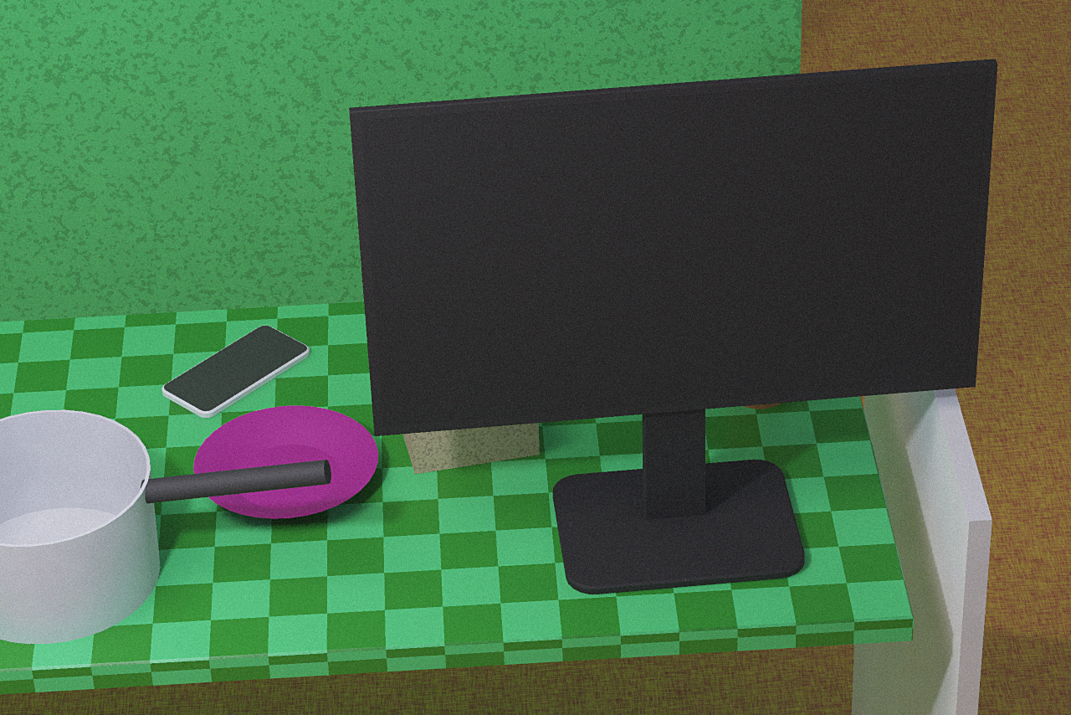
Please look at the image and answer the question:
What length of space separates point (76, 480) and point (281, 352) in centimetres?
29.7

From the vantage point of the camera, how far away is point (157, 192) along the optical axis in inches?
135.03

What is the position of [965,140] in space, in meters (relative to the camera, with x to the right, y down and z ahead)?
(0.369, -0.186, 2.565)

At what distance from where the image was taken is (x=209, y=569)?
276.2 centimetres

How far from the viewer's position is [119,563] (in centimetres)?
267.1

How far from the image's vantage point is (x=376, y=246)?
8.431 feet

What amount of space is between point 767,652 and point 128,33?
114.8 cm

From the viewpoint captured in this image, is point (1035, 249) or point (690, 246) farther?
point (1035, 249)

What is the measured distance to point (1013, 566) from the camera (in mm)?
3911

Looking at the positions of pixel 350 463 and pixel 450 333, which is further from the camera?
pixel 350 463

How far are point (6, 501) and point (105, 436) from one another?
123 mm

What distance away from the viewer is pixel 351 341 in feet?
10.012

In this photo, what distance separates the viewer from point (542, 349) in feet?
8.693

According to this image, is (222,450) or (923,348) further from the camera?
(222,450)

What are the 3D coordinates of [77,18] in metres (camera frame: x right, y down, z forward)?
(-0.504, -0.372, 3.294)

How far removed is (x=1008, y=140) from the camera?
4765mm

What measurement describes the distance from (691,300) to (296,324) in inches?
23.12
